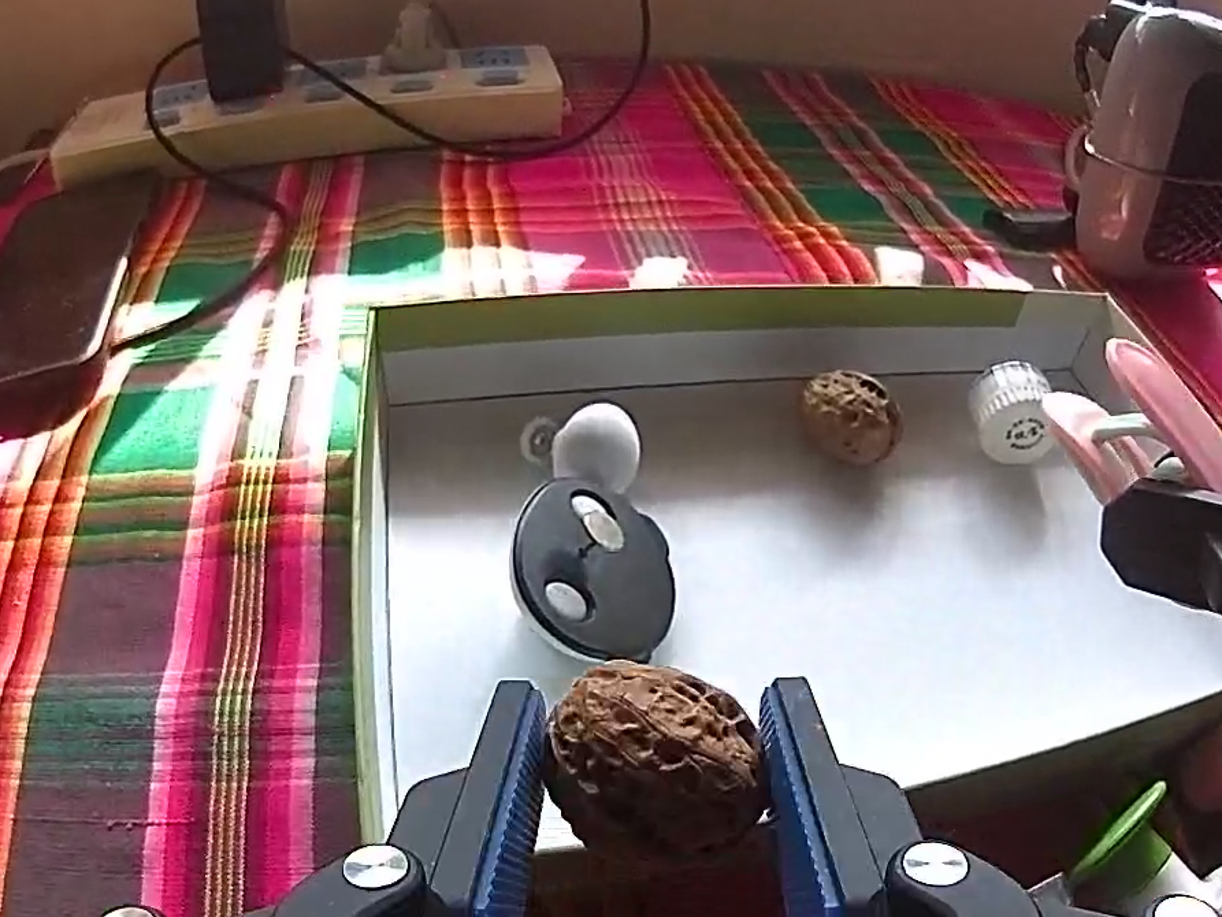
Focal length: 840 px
Query: Should a gripper that must stay clear of the white ball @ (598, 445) avoid moving right from the white cap @ (1009, 396), as seen by the camera?
(1) yes (2) no
Result: 2
Query: If something were placed exactly halfway between the white cap @ (1009, 396) and the white ball, would it appear to the right of the white cap @ (1009, 396)?
(1) yes (2) no
Result: 2
